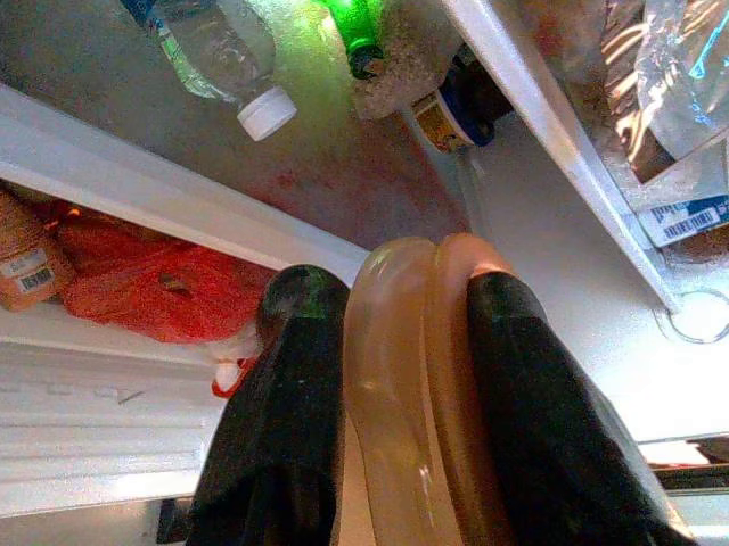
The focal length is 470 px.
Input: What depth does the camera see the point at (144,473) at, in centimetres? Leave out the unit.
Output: 60
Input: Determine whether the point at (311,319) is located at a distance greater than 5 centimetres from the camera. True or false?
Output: true
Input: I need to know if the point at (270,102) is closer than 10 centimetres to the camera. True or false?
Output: false
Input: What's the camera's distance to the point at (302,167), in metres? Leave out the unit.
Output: 0.33
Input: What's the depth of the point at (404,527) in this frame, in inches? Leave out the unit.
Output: 3
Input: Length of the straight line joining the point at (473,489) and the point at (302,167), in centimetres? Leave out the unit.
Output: 30
